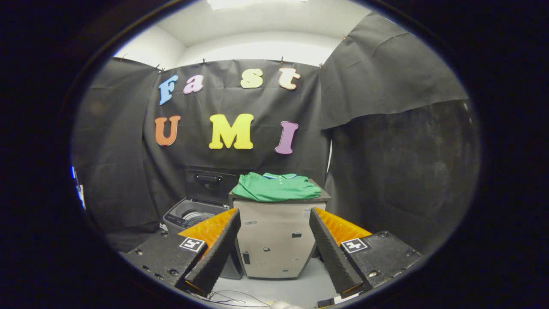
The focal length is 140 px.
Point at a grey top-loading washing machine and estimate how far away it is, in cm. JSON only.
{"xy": [188, 214], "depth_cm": 62.4}
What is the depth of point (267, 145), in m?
1.059
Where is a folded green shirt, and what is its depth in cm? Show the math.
Pixel: (276, 187)
Opposite edges: (235, 186), (322, 189)
Span in pixels = sqrt((322 - 235)**2 + (189 - 186)**2) = 87 px
Actual span ~ 33.1 cm
Distance from the camera = focal length * actual span / span in pixels = 140 * 33.1 / 87 = 53.3 cm
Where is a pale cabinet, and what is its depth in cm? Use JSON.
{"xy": [274, 240], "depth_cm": 48.8}
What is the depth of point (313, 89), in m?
1.026
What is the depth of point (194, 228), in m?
0.088
